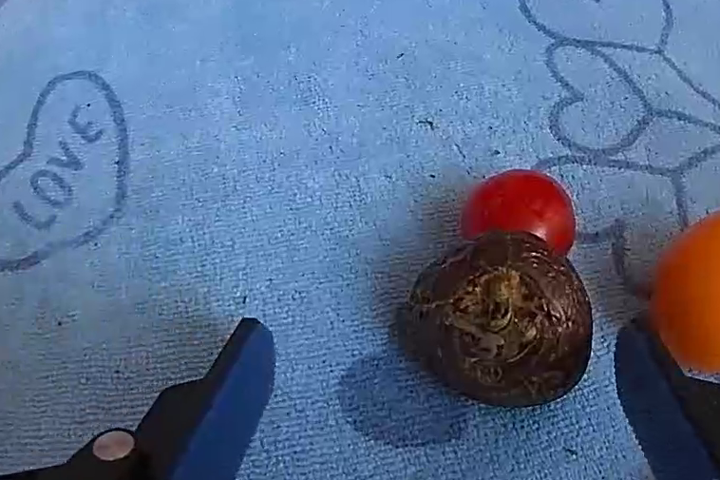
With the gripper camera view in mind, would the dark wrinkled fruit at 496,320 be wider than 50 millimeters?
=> no
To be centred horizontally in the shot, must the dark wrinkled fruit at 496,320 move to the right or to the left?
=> left
